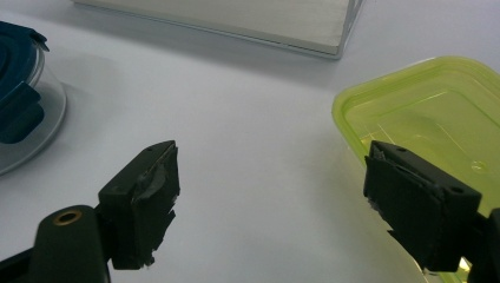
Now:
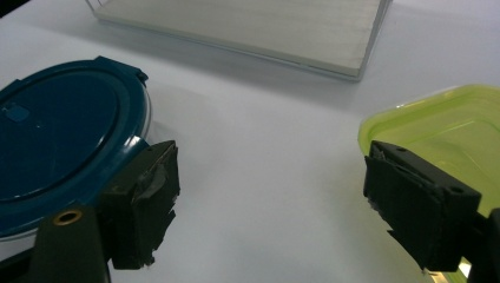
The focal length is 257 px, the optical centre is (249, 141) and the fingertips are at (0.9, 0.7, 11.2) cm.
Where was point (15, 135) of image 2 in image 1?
out of view
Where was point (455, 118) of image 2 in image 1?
[428, 90]
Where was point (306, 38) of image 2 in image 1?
[285, 17]
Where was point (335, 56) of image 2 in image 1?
[314, 34]
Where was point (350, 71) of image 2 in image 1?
[329, 49]
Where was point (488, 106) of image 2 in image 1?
[460, 77]
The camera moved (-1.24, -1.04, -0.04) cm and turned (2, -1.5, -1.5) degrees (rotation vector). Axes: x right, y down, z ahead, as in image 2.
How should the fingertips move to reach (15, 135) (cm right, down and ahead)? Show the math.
In image 1: out of view, so can't triangulate
Estimated depth ≈ 17.6 cm
Right of the camera ≈ -16.2 cm
Down from the camera ≈ -0.4 cm
From the fingertips = (right, down, depth) - fingertips = (-16.2, -0.4, 17.6) - (0.9, 0.7, 11.2) = (-17.1, -1.1, 6.4) cm
Is that point where the fingertips would close? no
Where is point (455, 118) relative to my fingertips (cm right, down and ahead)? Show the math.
In image 1: (428, 90)
Lens distortion: small
With the camera's turn undone = (428, 90) rotated by (-2, 1.5, 1.5) degrees = (438, 103)
Disparity in x = 438 - 455 = -17 px
Pixels from centre = 438 - 249 = 189 px
Depth = (focal length · move right - pixels from centre · move ahead) / disparity = (257 · (-1.24) - 189 · (-0.04)) / (-17) = (-318.68 - (-7.56)) / (-17) = -311.12 / (-17) = 18.3 cm
Right of the camera = (x - centre x) · depth / focal length = (455 - 249) · 18.3 / 257 = 14.7 cm
Down from the camera = (y - centre y) · depth / focal length = (118 - 141) · 18.3 / 257 = -1.6 cm
From the fingertips = (right, down, depth) - fingertips = (14.7, -1.6, 18.3) - (0.9, 0.7, 11.2) = (13.8, -2.3, 7.1) cm
Is that point where the fingertips would close? no
